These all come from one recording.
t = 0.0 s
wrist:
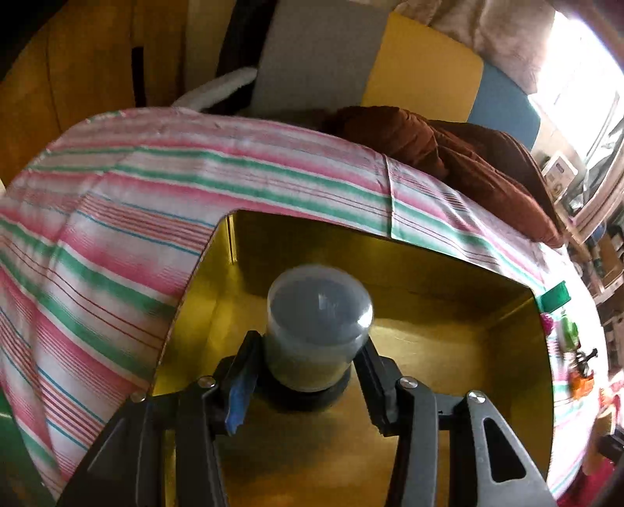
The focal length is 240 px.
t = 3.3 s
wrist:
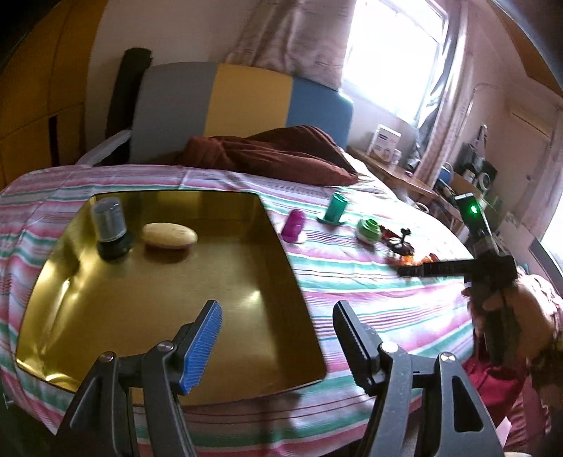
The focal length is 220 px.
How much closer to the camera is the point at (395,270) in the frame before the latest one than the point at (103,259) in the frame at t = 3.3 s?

55 millimetres

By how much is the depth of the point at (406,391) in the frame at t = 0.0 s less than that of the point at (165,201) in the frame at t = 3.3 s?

219 millimetres

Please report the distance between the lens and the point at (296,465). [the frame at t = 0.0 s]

107 millimetres

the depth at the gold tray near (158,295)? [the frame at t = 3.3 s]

208 millimetres

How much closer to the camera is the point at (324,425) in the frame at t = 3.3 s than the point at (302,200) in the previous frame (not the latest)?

79 millimetres

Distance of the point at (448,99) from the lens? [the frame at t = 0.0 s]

546 millimetres

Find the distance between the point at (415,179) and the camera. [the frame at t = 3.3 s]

1222 millimetres

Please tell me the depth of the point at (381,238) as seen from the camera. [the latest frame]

449 millimetres

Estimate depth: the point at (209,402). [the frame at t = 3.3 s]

141 millimetres

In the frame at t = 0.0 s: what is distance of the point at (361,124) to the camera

340 millimetres

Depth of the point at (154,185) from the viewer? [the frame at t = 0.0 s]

202 millimetres

